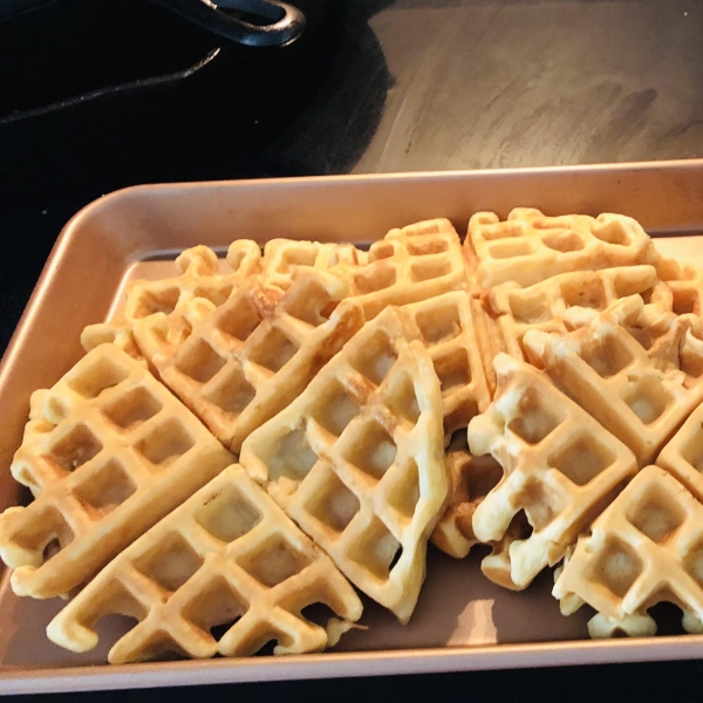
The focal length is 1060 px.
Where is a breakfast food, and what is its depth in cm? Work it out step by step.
Pixel: (213, 584)
Edge pixels: (52, 621), (333, 565)
Span in pixels = sqrt((333 - 52)^2 + (621 - 565)^2) = 287 px
Real span ≈ 11.5 cm
Distance = focal length * real span / span in pixels = 1060 * 11.5 / 287 = 42.5 cm
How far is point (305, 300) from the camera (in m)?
0.473
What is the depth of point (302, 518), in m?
0.431
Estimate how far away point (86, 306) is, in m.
0.549
